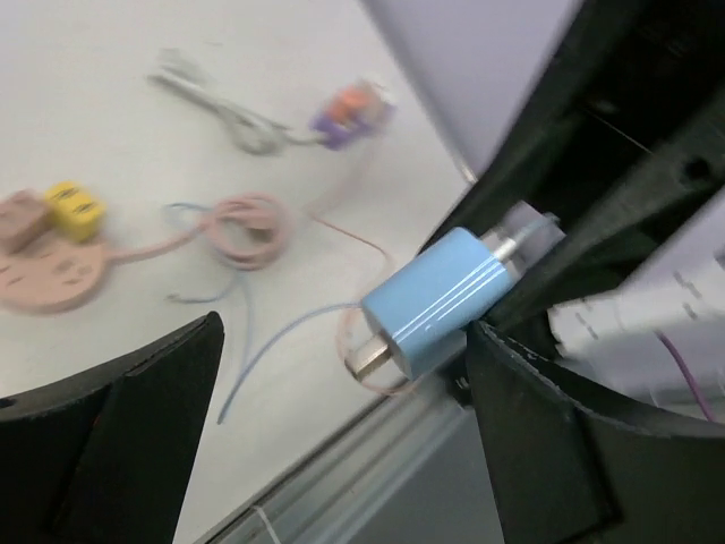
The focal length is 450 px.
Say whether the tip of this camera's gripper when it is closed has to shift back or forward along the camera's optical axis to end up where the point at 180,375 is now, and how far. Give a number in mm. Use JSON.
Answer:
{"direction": "back", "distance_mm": 33}

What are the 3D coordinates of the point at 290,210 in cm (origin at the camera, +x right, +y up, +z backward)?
(-9.3, 8.5, -58.6)

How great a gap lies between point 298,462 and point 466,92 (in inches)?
28.72

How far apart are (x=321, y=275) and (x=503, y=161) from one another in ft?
1.429

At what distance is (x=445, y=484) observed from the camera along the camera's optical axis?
22.49 inches

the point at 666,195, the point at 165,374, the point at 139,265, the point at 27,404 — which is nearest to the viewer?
the point at 27,404

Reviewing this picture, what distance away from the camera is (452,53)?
2.785 feet

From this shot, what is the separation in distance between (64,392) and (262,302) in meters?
0.440

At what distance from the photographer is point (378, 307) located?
140 mm

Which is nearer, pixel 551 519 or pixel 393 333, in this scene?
pixel 551 519

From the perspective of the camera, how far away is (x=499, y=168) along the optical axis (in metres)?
0.155

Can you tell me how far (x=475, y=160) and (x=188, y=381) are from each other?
86.5cm

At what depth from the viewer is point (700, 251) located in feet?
2.262

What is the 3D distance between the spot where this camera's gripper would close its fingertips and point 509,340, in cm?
5.4

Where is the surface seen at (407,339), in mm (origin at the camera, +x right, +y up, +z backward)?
(14, -20, -135)

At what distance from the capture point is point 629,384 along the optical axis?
2.785 feet

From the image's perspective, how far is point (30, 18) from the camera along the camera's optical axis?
18.88 inches

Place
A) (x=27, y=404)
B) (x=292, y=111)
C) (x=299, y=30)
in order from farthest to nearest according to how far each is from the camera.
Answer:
(x=299, y=30)
(x=292, y=111)
(x=27, y=404)

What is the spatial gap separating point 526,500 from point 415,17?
3.159ft

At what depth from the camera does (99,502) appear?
81 mm

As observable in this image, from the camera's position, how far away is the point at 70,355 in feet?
1.294

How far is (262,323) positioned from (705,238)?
678mm

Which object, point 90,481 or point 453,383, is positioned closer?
point 90,481

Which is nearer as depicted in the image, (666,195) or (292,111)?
(666,195)

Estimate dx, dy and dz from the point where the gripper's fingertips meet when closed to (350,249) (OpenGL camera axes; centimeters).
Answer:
(-0.8, 5.2, -47.1)

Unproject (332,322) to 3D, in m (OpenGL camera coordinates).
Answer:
(-0.036, -0.060, -0.562)

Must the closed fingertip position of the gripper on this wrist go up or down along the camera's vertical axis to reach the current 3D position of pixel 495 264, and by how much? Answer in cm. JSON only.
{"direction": "up", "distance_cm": 2.1}
